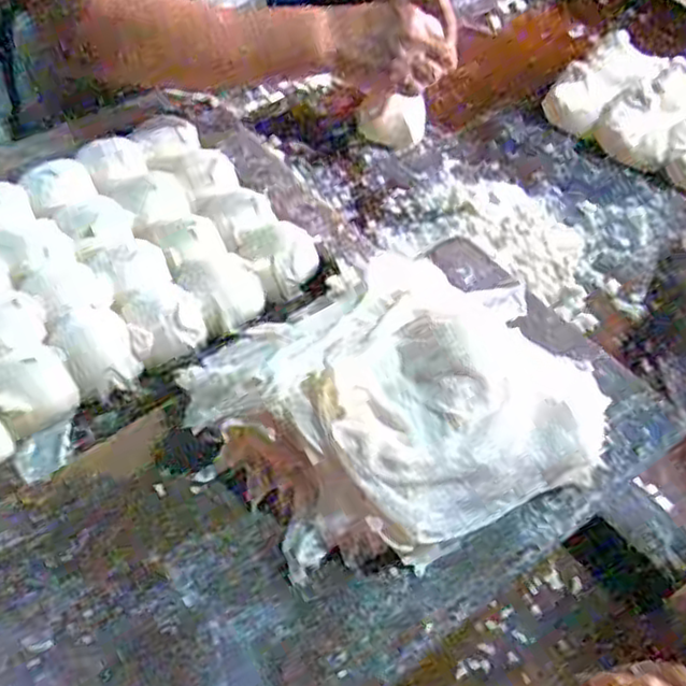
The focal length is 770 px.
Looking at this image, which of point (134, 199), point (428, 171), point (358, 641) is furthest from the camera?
point (428, 171)

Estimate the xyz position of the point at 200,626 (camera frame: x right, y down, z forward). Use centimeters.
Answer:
(-8.0, 15.8, 43.0)

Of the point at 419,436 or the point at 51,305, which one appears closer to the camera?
the point at 419,436

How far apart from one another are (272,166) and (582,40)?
1.478 ft

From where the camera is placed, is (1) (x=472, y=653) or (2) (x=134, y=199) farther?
(2) (x=134, y=199)

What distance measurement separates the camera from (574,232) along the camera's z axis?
2.388 ft

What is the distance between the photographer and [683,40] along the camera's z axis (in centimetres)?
100.5

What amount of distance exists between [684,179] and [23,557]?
694 millimetres

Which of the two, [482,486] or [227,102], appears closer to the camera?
[482,486]

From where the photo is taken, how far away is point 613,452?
0.51 meters

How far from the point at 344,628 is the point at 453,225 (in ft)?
1.32

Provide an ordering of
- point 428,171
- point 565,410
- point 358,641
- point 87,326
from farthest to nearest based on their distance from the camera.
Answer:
point 428,171
point 87,326
point 565,410
point 358,641

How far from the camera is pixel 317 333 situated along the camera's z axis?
0.49 m

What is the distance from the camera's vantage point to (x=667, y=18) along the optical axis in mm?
998

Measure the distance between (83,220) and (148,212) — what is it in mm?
56

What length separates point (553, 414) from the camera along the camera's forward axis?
0.47 meters

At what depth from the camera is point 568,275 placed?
0.69 meters

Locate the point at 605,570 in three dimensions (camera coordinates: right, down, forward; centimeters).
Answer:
(17.6, 15.2, 51.8)

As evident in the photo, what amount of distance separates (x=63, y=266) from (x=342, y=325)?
0.854ft

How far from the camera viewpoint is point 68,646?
0.42m

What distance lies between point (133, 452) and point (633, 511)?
0.34m

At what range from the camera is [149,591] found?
439 mm

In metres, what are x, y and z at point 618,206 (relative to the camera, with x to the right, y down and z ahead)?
(0.273, -0.135, 0.762)
